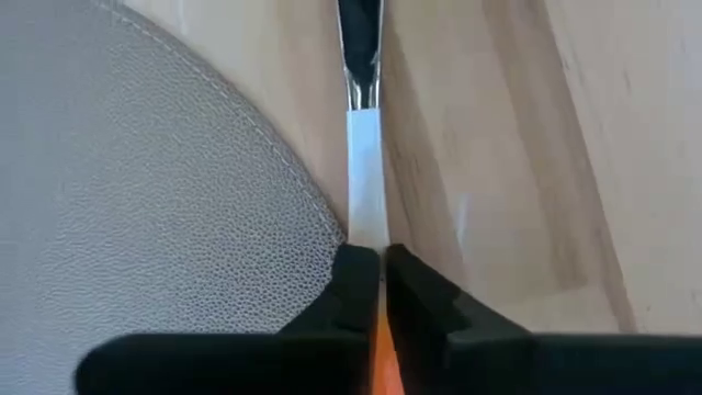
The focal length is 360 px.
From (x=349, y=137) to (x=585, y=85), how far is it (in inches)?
2.67

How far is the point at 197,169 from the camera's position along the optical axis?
109mm

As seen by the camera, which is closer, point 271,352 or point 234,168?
point 271,352

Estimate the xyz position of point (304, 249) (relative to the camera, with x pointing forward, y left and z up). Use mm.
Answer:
(108, 13, -17)

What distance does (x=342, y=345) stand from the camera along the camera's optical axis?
0.110 ft

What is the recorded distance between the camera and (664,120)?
98 millimetres

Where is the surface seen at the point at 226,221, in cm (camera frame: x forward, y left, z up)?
(11.0, 3.7, -0.8)

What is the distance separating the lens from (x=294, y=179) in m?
0.105

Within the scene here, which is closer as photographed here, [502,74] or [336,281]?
[336,281]

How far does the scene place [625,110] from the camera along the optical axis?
0.323ft

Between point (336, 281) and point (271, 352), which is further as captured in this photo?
point (336, 281)

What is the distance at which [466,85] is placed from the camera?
0.102 metres

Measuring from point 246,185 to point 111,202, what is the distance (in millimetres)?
45

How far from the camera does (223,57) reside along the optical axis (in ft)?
0.352

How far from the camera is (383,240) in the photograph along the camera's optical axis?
0.102 metres

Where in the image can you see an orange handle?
(381, 340)

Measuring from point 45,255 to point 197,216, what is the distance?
0.055m

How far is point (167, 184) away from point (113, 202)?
1.9cm
